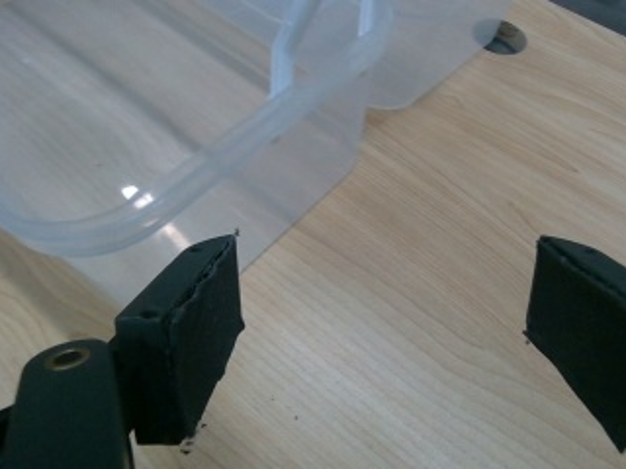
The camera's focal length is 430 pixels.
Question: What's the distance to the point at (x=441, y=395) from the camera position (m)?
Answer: 0.206 metres

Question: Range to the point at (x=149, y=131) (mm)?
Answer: 289 millimetres

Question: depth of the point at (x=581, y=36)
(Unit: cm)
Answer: 35.9 centimetres

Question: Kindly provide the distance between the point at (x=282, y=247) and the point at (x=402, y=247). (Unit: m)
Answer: 0.070 metres

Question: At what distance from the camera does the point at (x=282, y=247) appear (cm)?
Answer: 24.7 centimetres

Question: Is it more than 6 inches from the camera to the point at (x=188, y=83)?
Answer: Yep

